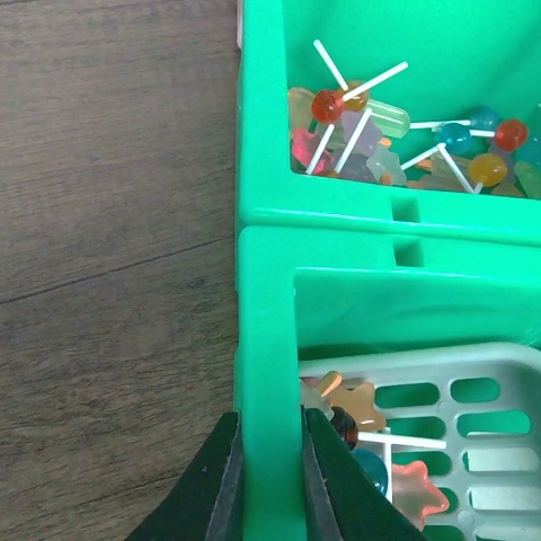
To touch the green plastic tray @ 530,59, the robot must shift its gripper 10.6 centimetres to the right, 7.6 centimetres up and 12.8 centimetres forward.
